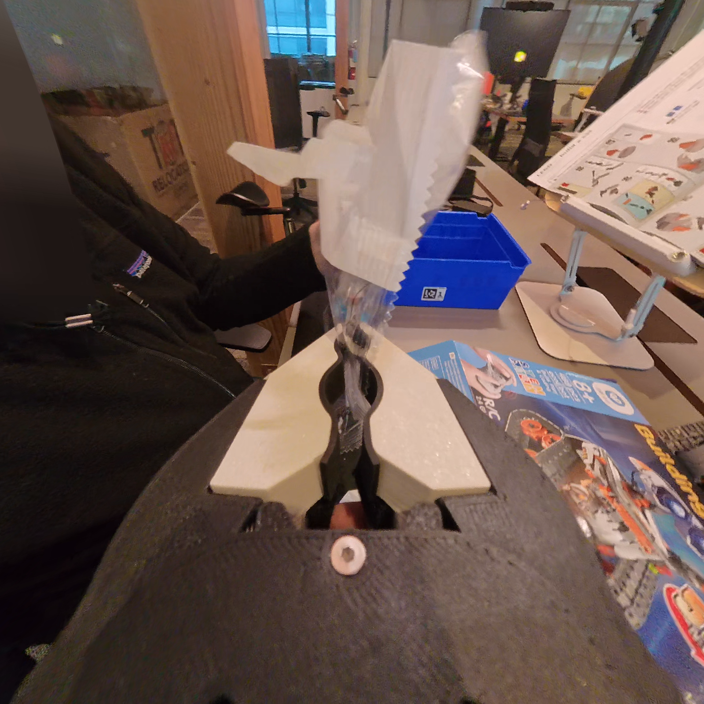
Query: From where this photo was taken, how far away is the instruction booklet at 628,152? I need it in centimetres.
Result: 43.7 cm
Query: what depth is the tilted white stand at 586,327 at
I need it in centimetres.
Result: 50.6 cm
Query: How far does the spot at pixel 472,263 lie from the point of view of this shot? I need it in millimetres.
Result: 473 mm
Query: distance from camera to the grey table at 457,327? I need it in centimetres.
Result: 51.3 cm
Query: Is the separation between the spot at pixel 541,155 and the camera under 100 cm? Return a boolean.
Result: False
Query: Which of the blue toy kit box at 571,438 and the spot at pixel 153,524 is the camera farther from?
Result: The blue toy kit box at 571,438
